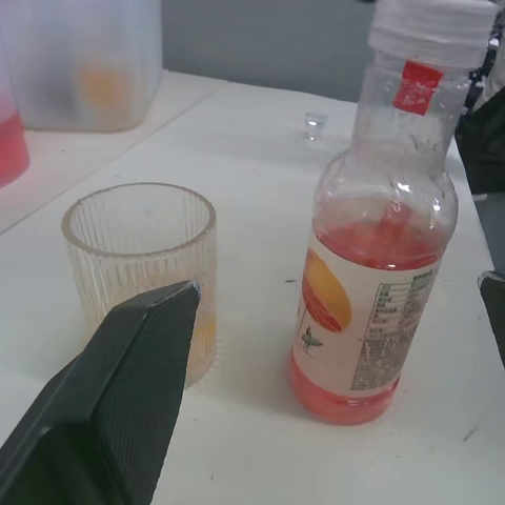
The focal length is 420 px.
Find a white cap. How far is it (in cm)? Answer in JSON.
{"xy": [444, 34], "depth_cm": 12.6}
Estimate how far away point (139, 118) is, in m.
0.525
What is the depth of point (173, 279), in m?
0.185
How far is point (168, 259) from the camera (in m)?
0.180
